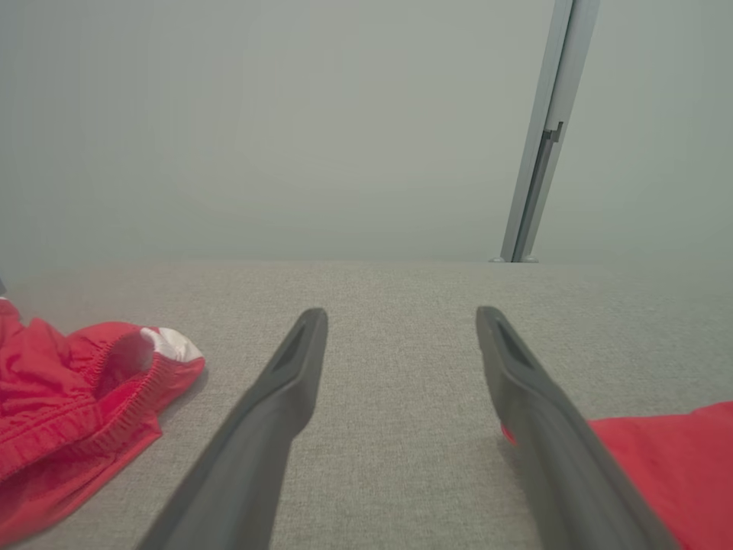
pixel 203,402 observed depth (inches): 9.3
pixel 448,76 depth from viewpoint (inches): 23.4
pixel 565,443 z distance from camera (inches): 2.4
pixel 389,498 depth (inches): 7.0
